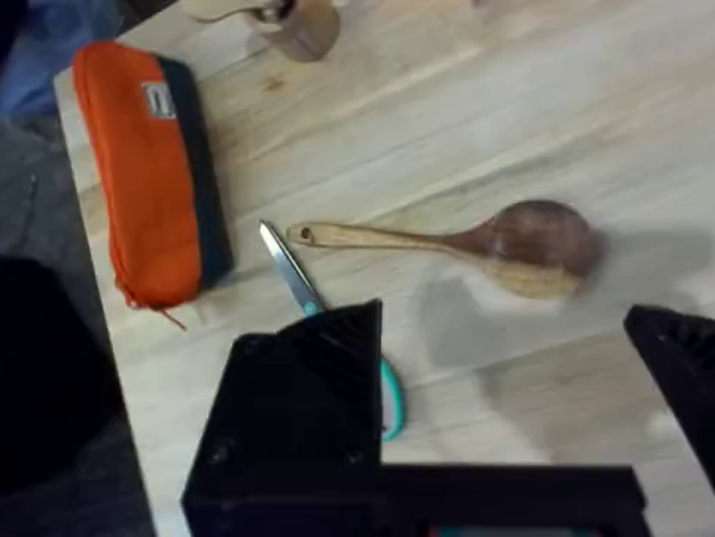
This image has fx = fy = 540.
In this picture, how far from the camera is the spot at pixel (368, 114) in centimeters? Return JSON.
Answer: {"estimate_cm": 45.3}
In this picture, how far from the camera is the spot at pixel (335, 227) in centimeters? Return JSON.
Answer: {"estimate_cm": 44.7}
In this picture, how far from the camera is the spot at pixel (203, 143) in centimeters? Return JSON.
Answer: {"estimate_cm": 50.4}
In this picture, how far from the camera is the spot at pixel (60, 224) in centimeters? Return JSON.
Answer: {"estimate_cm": 174.5}
